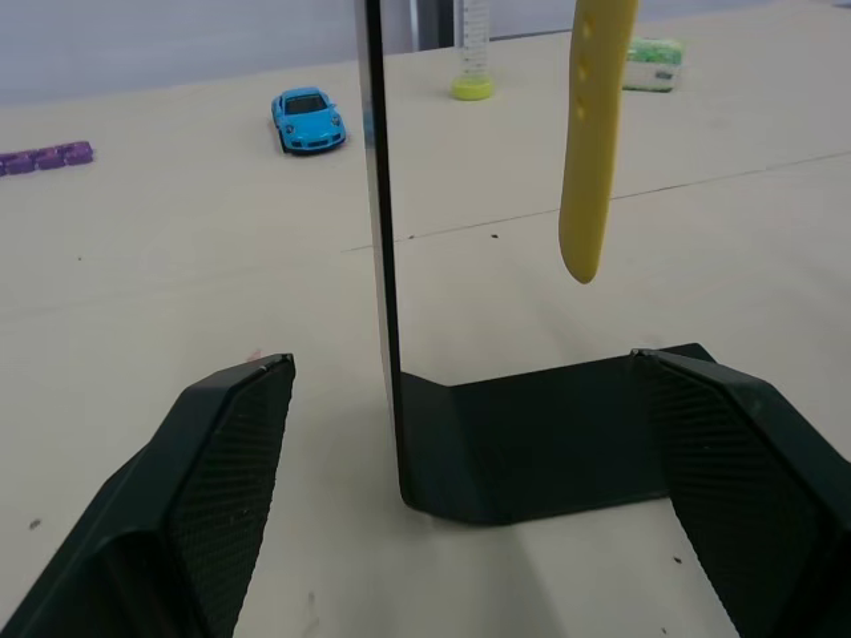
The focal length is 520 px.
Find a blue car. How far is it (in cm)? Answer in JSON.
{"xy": [310, 116], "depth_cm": 36.9}
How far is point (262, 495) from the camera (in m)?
0.09
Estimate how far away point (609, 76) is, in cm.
8.9
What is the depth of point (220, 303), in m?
0.23
